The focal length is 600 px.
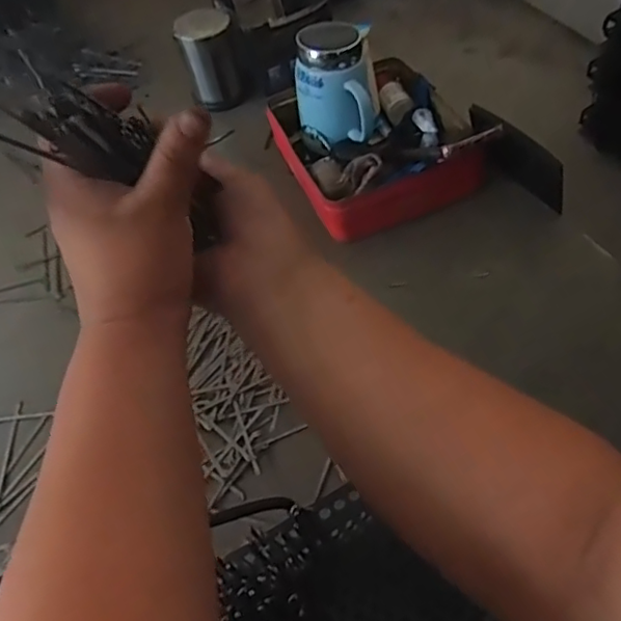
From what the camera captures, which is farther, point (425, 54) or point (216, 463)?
point (425, 54)

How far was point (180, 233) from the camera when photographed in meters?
0.312

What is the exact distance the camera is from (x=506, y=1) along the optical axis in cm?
166.7

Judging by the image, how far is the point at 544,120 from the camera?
4.893 feet

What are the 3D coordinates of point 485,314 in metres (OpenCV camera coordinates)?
(0.186, 0.004, 0.625)

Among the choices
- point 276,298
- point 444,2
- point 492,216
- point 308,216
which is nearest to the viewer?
point 276,298

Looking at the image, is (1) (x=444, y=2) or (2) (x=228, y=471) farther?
(1) (x=444, y=2)

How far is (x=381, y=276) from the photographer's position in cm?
68.4

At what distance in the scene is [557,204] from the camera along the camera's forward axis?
65.9cm

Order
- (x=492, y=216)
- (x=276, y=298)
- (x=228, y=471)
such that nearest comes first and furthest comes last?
(x=276, y=298) < (x=228, y=471) < (x=492, y=216)

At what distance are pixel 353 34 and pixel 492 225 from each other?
0.892 feet

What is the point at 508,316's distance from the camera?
611mm

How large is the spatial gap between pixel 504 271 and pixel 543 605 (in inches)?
15.96

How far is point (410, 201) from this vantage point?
659mm

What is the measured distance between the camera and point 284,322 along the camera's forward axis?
1.051 feet

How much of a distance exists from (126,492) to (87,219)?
12.6 cm

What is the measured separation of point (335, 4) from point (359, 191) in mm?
1560

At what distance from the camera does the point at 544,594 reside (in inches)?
10.68

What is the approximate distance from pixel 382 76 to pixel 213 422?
52.3 centimetres

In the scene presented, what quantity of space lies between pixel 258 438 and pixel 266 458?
0.069ft

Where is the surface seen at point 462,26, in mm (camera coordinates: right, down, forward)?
(442, -821, 1712)

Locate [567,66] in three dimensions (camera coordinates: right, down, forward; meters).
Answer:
(0.621, -0.587, 1.410)
